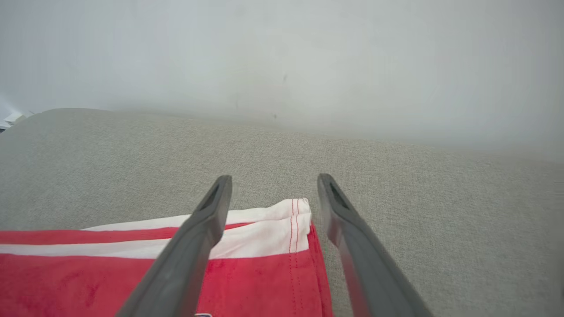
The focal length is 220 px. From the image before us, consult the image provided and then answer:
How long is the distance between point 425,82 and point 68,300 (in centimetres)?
49.8

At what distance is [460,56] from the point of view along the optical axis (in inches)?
11.83

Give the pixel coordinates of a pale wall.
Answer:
(282, 57)

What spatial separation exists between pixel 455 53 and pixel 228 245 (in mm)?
394

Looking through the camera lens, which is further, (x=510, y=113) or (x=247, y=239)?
(x=510, y=113)

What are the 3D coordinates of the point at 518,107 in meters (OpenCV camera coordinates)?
(0.374, -0.107, 0.324)

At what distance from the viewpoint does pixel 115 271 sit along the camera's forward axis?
0.562 feet

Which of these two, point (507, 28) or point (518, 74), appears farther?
point (518, 74)

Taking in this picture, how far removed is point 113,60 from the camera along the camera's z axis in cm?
47.1

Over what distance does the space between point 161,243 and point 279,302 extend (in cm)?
11.5

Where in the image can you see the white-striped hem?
[273,234]

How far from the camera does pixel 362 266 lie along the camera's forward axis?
65 mm

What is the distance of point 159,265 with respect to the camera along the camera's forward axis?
0.06 metres

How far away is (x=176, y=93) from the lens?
0.49 m

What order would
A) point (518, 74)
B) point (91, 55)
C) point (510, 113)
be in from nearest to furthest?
1. point (518, 74)
2. point (510, 113)
3. point (91, 55)

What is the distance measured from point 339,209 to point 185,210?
183 millimetres

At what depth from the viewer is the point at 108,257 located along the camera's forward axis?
18.0 cm

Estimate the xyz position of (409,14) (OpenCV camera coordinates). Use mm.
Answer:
(171, -217, 284)

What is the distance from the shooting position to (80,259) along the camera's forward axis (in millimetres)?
180
